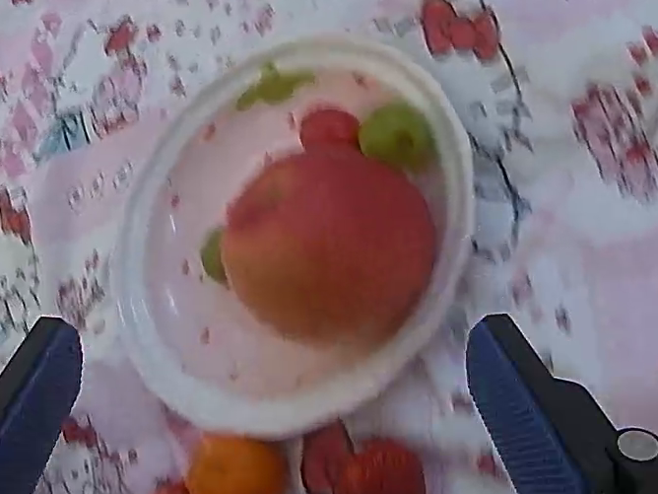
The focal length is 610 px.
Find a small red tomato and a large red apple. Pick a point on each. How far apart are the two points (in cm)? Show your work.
Small red tomato: at (327, 125), depth ≈ 29.0 cm
Large red apple: at (327, 241), depth ≈ 21.2 cm
Difference in the image plane ≈ 4.6 cm
Depth difference = 29.0 - 21.2 = 7.8 cm
Total distance = sqrt(difference in the image plane^2 + depth difference^2) = sqrt(4.6^2 + 7.8^2) = 9.1 cm
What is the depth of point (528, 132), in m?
0.237
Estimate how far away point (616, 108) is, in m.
0.213
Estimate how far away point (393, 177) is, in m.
0.229
